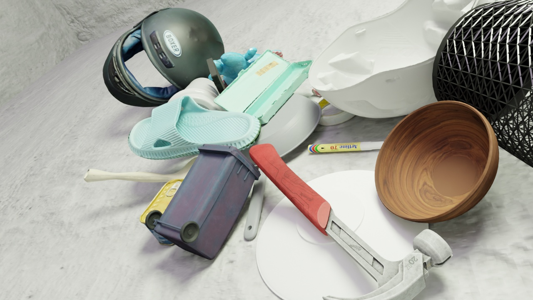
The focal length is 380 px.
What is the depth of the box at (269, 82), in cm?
77.7
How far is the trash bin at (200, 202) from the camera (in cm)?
58.0
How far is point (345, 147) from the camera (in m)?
0.619
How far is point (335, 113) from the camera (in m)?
0.722
